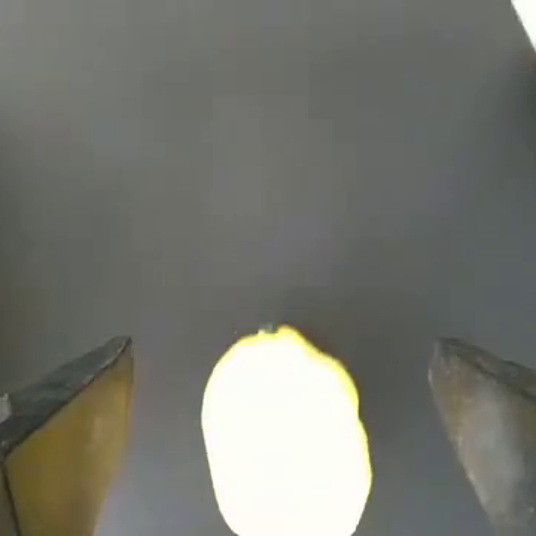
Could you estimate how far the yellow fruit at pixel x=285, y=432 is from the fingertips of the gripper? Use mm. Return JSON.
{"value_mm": 23}
